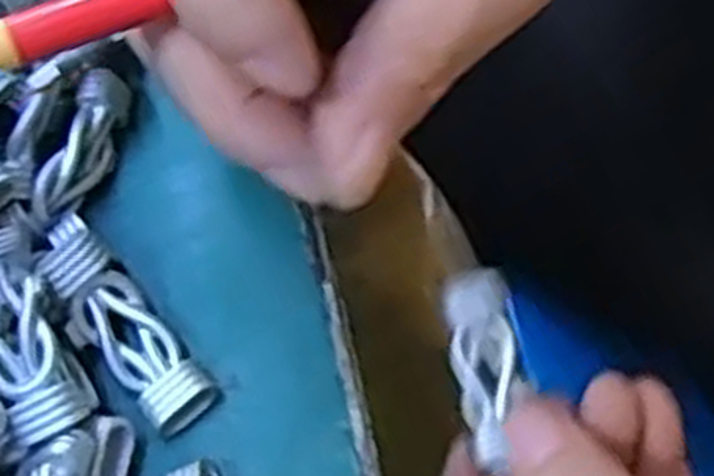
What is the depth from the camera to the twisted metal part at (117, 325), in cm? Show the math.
Edges: (48, 238), (194, 423)
Real span across the line of sight ≈ 4.9 cm
Span in the image = √((194 − 48)² + (423 − 238)²) = 236 px
Focal length ≈ 1190 px
Distance from the camera = focal length × real span / span in the image = 1190 × 4.9 / 236 = 24.7 cm
